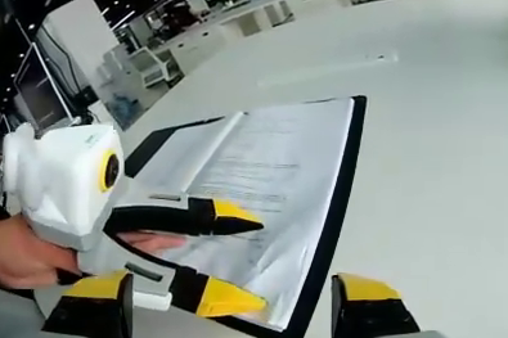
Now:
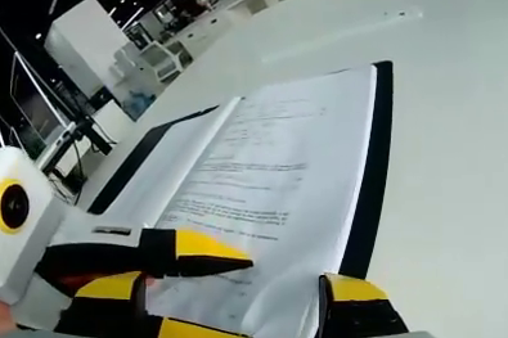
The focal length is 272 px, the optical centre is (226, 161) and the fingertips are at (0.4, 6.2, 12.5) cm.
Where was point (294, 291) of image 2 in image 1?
[293, 243]
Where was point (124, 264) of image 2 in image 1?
[171, 223]
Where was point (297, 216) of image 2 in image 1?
[293, 198]
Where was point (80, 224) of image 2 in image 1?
[138, 191]
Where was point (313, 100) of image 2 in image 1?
[303, 121]
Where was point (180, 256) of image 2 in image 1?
[218, 216]
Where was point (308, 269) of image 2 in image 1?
[301, 231]
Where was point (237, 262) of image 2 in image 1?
[253, 224]
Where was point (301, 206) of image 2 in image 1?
[295, 192]
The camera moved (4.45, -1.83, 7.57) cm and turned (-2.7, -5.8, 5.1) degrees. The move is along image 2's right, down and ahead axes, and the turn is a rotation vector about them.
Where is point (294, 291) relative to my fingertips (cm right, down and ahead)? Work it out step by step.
Match in image 1: (293, 243)
Lens distortion: too large to triangulate
Estimated depth ≈ 12.5 cm
Right of the camera ≈ 3.5 cm
Down from the camera ≈ 6.7 cm
From the fingertips = (right, down, depth) - fingertips = (3.5, 6.7, 12.5) - (0.4, 6.2, 12.5) = (3.1, 0.5, 0.0) cm
Between the fingers? maybe
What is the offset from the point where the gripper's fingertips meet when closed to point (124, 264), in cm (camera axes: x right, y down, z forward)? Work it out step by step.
Match in image 1: (171, 223)
Lens distortion: too large to triangulate
Estimated depth ≈ 14.9 cm
Right of the camera ≈ -6.2 cm
Down from the camera ≈ 6.2 cm
From the fingertips = (right, down, depth) - fingertips = (-6.2, 6.2, 14.9) - (0.4, 6.2, 12.5) = (-6.6, 0.0, 2.4) cm
Between the fingers? no
